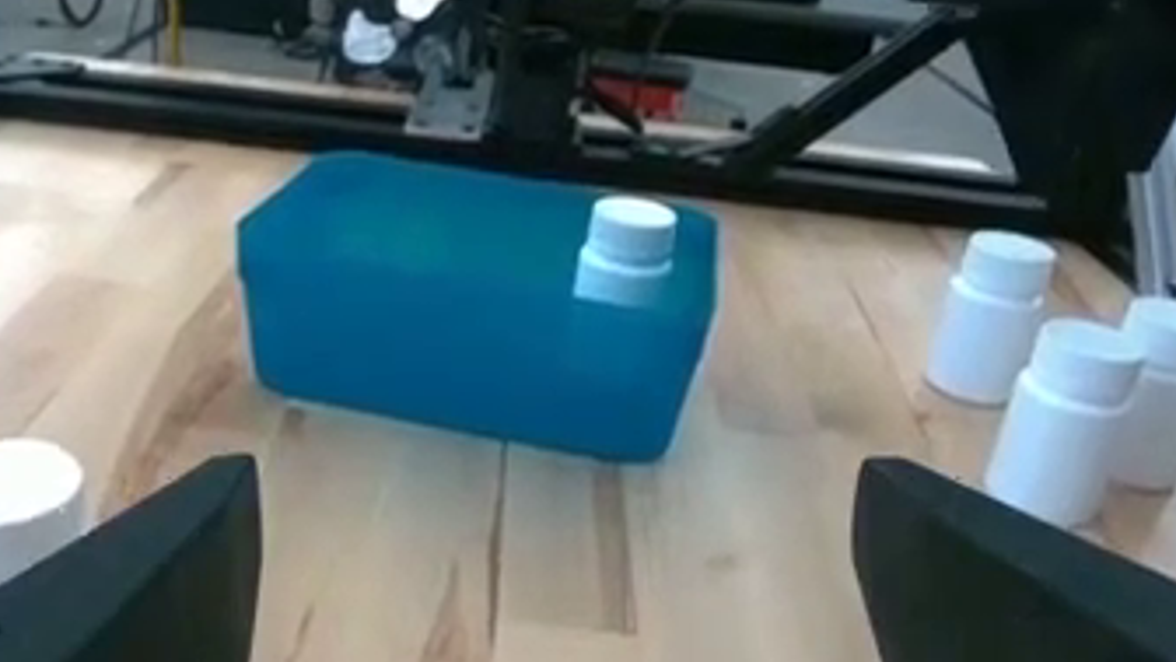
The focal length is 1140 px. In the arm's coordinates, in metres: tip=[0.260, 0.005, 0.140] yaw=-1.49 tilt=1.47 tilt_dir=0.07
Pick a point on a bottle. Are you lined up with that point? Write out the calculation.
Bottle: at (5, 509)
Going straight down, the gripper lands: below the picture
Gap right in the picture ≈ -0.112 m
Gap up in the picture ≈ 0.140 m
Picture right, in the arm's axes = (cos(yaw), sin(yaw)) = (cos(-1.49), sin(-1.49)) = (0.081, -0.997)
Picture up, in the arm's axes = (-sin(yaw), cos(yaw)) = (0.997, 0.081)
Move = gap right × picture right + gap up × picture up = -0.112 × (0.081, -0.997) + 0.140 × (0.997, 0.081) = (0.131, 0.123) m
Goal = tip + move = (0.260, 0.005) + (0.131, 0.123) = (0.391, 0.128) m
Length of the move = √(0.131² + 0.123²) = 0.180 m
Lined up (within 0.02 m)? 0.180 ≥ 0.02, so no
